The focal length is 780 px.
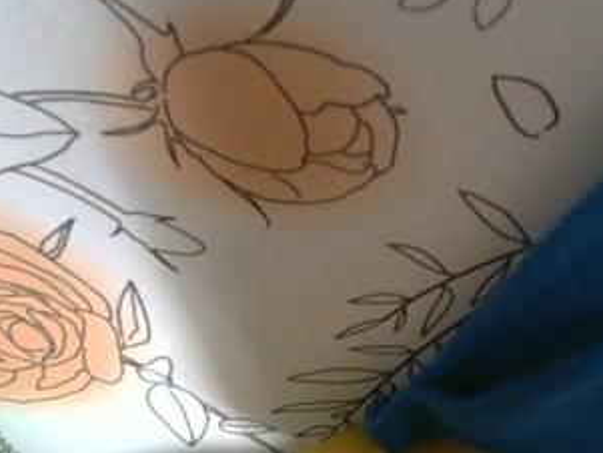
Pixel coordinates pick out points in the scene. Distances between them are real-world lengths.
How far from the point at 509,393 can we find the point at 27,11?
0.191ft

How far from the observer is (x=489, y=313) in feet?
0.247

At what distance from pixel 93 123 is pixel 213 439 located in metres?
0.046

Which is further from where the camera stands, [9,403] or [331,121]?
[9,403]

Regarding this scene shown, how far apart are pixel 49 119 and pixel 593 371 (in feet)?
0.184

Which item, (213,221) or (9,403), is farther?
(9,403)

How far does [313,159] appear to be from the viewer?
66mm

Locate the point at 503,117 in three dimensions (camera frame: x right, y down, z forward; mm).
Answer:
(16, -9, 61)

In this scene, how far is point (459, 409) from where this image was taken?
8.3cm

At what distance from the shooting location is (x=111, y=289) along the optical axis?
0.258 feet

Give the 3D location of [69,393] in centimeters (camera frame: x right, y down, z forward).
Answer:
(-2.6, 1.9, 9.1)

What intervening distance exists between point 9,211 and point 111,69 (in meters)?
0.019

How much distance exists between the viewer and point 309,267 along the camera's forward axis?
0.074 meters

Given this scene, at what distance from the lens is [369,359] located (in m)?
0.083

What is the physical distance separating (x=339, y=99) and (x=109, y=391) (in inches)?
1.86

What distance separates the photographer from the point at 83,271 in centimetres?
7.7

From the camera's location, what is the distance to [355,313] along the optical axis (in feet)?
0.257

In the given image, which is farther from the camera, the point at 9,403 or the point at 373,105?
the point at 9,403

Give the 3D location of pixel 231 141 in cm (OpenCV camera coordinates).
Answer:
(-0.6, -0.7, 6.5)

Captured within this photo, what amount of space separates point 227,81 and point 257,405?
0.043 m

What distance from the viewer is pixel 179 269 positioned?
7.6 cm
